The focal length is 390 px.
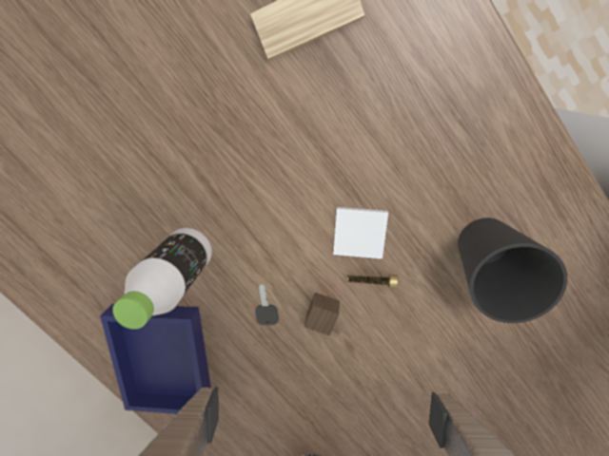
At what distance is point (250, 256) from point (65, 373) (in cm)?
41.6

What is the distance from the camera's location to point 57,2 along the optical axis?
37.2 centimetres

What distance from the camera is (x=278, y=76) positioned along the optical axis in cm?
37.4

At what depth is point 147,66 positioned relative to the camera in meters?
0.384

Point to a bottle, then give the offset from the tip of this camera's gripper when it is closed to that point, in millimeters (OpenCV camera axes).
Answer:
(163, 277), offset (-137, -31, 189)

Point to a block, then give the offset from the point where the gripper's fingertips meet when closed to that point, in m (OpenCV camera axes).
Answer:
(322,313), offset (0.011, 0.018, 0.262)

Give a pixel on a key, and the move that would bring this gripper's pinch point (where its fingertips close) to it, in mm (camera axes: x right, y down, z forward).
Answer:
(265, 310), offset (-55, 22, 302)

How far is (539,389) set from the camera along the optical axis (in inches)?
18.56

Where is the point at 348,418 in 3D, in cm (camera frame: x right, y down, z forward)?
(5.9, 25.4, 52.3)

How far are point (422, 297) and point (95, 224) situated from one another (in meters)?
0.385

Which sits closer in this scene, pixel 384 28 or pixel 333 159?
pixel 384 28

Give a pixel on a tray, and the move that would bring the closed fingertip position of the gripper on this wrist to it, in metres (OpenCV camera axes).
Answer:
(158, 359), offset (-0.202, 0.098, 0.350)

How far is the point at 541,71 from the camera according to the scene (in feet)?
3.380

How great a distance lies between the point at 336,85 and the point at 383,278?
20.8 cm

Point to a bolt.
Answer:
[376, 280]

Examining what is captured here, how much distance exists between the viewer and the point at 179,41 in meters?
0.372

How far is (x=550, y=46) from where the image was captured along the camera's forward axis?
39.63 inches

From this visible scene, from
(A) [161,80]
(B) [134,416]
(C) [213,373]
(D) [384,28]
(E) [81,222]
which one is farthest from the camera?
(B) [134,416]

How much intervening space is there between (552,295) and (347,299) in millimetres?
203

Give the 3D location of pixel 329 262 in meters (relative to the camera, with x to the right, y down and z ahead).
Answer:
(0.028, 0.039, 0.441)

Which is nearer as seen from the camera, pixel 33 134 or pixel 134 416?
pixel 33 134

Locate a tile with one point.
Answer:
(360, 232)

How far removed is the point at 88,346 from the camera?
528 millimetres
